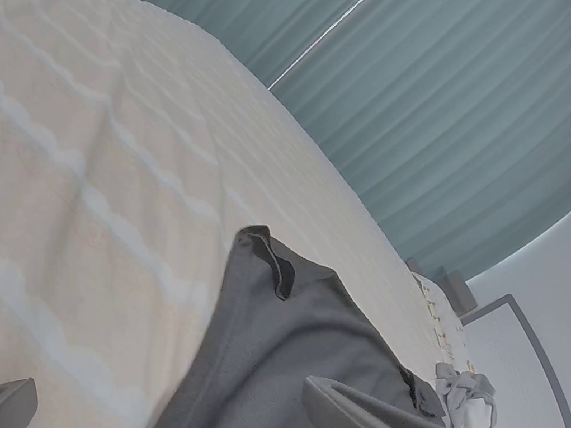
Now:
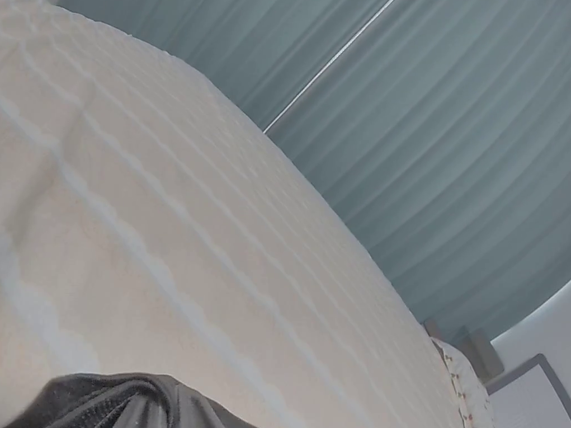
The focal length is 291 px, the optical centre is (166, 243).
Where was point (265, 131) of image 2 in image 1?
[270, 88]
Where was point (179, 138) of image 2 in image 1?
[238, 109]
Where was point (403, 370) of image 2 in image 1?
[387, 274]
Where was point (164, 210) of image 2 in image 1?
[254, 158]
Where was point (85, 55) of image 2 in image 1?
[164, 42]
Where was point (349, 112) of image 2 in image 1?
[345, 73]
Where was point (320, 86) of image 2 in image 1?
[320, 49]
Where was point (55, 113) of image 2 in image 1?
[189, 98]
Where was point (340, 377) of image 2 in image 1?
[347, 258]
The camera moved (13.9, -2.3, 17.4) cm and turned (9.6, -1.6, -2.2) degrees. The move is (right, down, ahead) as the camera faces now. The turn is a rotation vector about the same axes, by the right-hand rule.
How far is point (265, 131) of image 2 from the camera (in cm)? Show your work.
Match in image 1: (270, 88)
Lens distortion: too large to triangulate
Estimated depth ≈ 131.4 cm
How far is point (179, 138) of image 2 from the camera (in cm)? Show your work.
Match in image 1: (238, 109)
Lens distortion: too large to triangulate
Estimated depth ≈ 36.1 cm
